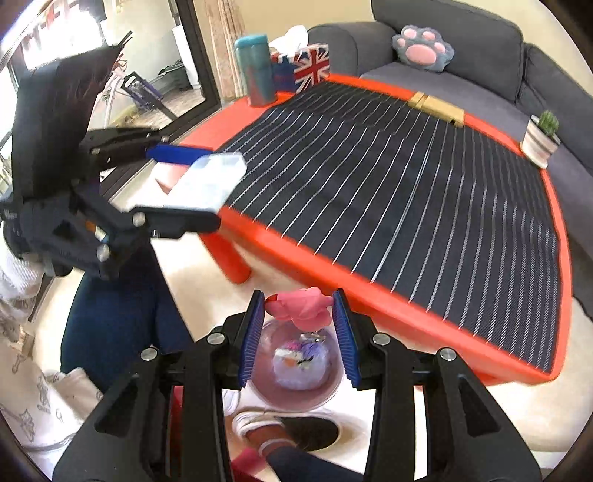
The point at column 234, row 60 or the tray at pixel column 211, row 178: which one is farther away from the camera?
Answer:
Farther: the point at column 234, row 60
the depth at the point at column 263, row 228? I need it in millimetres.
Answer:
Somewhere near 244 millimetres.
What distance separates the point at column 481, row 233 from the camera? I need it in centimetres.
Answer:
Estimated at 20.8 centimetres.
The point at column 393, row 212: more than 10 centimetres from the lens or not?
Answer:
Yes
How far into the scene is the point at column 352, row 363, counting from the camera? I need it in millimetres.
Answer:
73 millimetres or so.
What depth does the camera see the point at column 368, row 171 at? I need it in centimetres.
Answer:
It's about 27.6 centimetres away.
